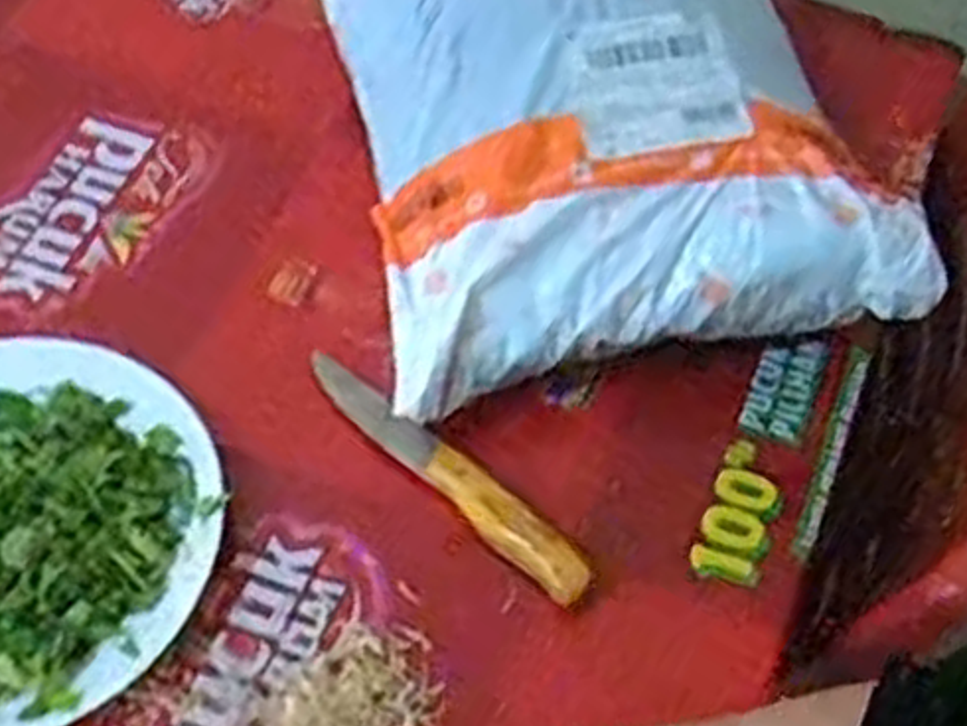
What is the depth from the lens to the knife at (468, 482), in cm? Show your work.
Edge pixels: (312, 357), (588, 592)
Actual size across the view: about 18.8 cm
Size in the image = sqrt((588 - 312)^2 + (592 - 357)^2) = 362 px
Focal length: about 1340 px
Depth = focal length * actual size / size in the image = 1340 * 18.8 / 362 = 69.6 cm
